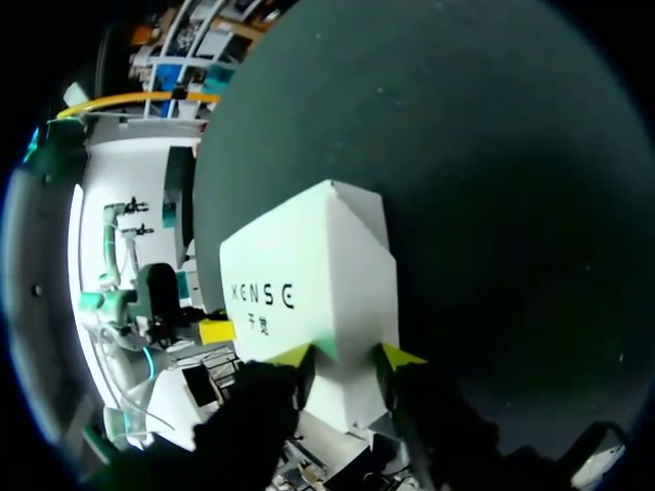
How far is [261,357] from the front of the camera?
0.163m

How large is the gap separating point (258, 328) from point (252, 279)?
4.1cm

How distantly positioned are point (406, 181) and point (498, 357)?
0.112 meters

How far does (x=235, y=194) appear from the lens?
0.291m

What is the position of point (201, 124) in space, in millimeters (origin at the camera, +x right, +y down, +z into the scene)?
(-2102, -2055, 2167)

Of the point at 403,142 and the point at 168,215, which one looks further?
the point at 168,215

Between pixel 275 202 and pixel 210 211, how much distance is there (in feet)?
1.085

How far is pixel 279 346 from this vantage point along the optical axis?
136mm

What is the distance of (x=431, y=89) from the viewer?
0.089 m

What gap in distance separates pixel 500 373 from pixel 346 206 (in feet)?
0.408

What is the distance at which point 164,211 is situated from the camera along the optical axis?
5.079ft

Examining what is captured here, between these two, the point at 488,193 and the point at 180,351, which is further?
the point at 180,351

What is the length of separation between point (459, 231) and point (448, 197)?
0.018m

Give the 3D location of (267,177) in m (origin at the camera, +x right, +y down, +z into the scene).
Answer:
(-0.084, -0.096, 0.218)

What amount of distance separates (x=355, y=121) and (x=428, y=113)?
5.5cm

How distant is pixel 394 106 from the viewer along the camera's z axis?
10.8cm

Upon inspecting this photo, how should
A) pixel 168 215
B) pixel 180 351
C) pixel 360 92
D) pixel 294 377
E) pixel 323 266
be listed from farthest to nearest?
pixel 168 215 > pixel 180 351 > pixel 360 92 > pixel 323 266 > pixel 294 377

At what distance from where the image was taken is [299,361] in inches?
3.30

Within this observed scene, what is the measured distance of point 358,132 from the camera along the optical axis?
0.426 feet

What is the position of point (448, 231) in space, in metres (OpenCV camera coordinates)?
(0.055, -0.016, 0.101)

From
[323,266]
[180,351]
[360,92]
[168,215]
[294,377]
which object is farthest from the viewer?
[168,215]

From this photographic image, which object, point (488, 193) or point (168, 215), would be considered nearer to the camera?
point (488, 193)

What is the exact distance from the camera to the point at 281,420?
5.5cm
